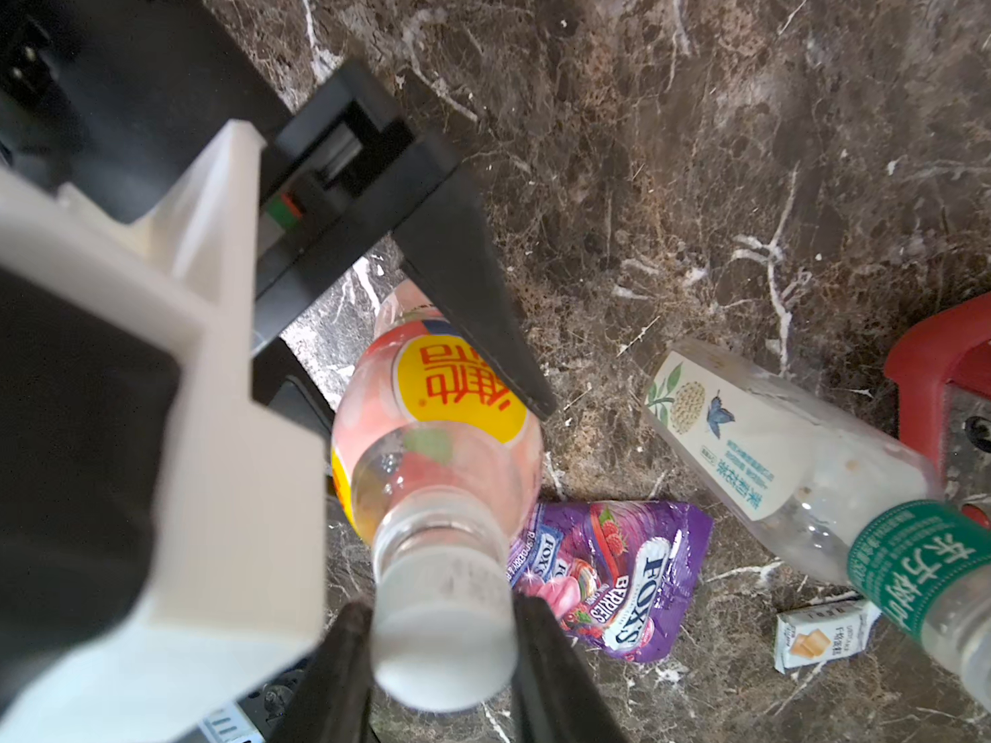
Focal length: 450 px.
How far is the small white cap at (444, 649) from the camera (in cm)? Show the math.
Real span ≈ 3.1 cm
Edges: (444, 545), (444, 711)
Span in pixels = 711 − 545 = 166 px
Depth = focal length × real span ÷ span in pixels = 450 × 3.1 ÷ 166 = 8.4 cm
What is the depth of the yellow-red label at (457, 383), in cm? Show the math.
Real span ≈ 3.7 cm
Edges: (395, 367), (518, 400)
Span in pixels = √((518 − 395)² + (400 − 367)²) = 127 px
Depth = focal length × real span ÷ span in pixels = 450 × 3.7 ÷ 127 = 13.1 cm
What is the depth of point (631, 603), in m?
0.320
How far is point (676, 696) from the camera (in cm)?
40.2
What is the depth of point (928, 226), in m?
0.276
